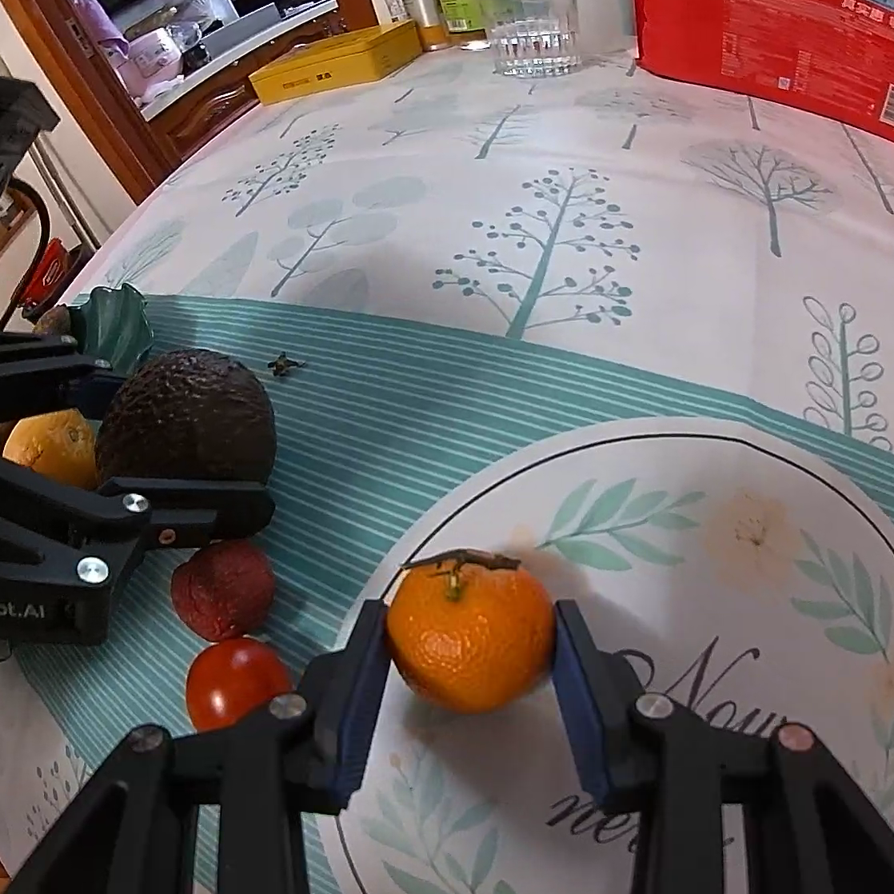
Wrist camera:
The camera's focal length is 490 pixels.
1. Of the white patterned plate at (x=762, y=593) and the yellow fruit at (x=56, y=442), which lies nearer to the camera?
The white patterned plate.
2. how wide would u say the small orange fruit at (x=468, y=619) is
Report lengths in centimeters. Roughly is fine.
4 cm.
3. What is the depth value of the small orange fruit at (x=468, y=619)? Report lengths in centimeters. Roughly is fine.
10 cm.
